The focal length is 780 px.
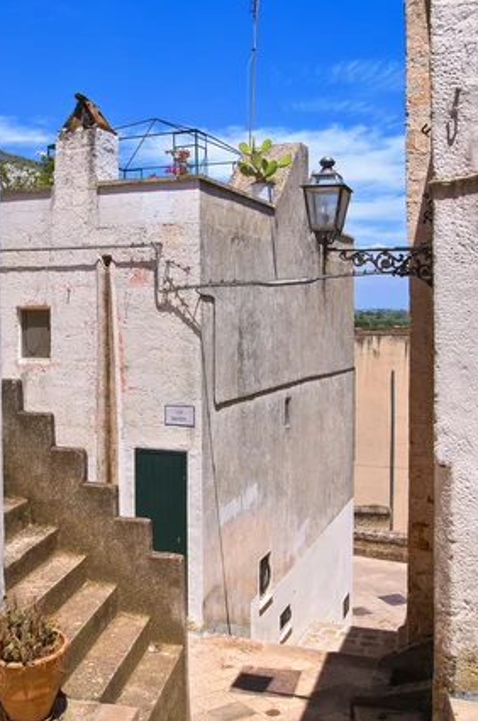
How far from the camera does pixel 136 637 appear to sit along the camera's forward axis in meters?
6.36

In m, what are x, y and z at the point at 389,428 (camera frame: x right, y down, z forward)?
(4.63, 2.09, 24.57)

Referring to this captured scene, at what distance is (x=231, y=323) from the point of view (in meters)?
10.5

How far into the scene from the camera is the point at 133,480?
1015cm

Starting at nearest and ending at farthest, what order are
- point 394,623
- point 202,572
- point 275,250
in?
point 202,572
point 275,250
point 394,623

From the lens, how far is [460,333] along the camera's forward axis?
4673mm

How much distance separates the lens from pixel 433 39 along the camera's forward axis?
469 cm

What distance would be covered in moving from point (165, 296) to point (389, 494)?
16470 millimetres

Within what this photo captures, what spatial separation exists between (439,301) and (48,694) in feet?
10.7

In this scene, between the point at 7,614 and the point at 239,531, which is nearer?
the point at 7,614

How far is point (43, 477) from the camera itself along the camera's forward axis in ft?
22.3

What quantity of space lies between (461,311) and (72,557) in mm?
3908

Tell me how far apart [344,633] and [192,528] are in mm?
4524

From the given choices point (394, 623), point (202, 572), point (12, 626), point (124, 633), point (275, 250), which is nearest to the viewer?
point (12, 626)

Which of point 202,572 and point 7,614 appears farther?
point 202,572

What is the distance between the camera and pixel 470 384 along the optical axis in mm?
4681

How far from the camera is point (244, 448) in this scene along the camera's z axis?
36.7 feet

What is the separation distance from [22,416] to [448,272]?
12.9 ft

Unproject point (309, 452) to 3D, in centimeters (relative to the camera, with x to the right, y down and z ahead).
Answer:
(127, 166, 1439)

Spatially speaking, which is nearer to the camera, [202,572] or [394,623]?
[202,572]

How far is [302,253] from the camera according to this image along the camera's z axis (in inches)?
539

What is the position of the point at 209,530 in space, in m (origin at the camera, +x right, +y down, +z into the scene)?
(-0.38, 2.13, 9.96)

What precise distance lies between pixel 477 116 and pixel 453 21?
603mm
